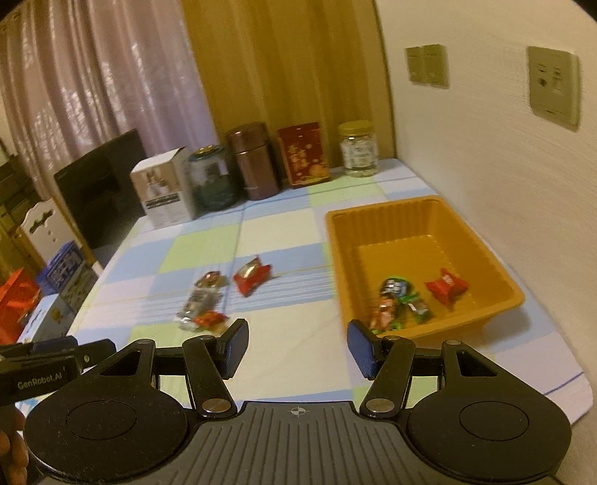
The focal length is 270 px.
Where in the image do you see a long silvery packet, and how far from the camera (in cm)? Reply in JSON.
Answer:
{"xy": [200, 302], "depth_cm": 42.7}

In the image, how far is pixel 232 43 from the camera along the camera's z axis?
1.831 feet

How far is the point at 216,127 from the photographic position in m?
0.698

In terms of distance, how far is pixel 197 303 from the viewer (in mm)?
428

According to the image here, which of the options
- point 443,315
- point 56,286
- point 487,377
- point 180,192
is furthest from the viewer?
point 56,286

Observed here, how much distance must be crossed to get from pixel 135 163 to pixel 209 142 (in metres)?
0.651

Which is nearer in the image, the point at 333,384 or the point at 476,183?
the point at 333,384

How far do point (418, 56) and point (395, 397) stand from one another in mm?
644

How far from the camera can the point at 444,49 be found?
34.5 cm

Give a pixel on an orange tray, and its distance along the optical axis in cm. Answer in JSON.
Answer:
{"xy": [392, 216], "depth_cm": 45.7}

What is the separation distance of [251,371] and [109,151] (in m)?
0.900

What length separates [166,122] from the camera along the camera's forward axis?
1385mm

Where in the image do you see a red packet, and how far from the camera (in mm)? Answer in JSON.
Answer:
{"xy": [446, 285], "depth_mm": 331}

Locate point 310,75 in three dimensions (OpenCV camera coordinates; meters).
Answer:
(0.037, -0.490, 0.630)

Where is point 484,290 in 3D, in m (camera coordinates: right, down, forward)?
(0.249, 0.041, 0.309)

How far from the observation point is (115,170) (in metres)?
0.791

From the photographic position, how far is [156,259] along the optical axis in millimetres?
599

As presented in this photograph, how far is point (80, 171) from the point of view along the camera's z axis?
76.8 centimetres

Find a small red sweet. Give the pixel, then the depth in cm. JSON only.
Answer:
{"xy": [209, 319], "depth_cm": 39.4}

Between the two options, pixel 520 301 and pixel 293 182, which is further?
pixel 293 182

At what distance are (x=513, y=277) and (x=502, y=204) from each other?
11.7cm
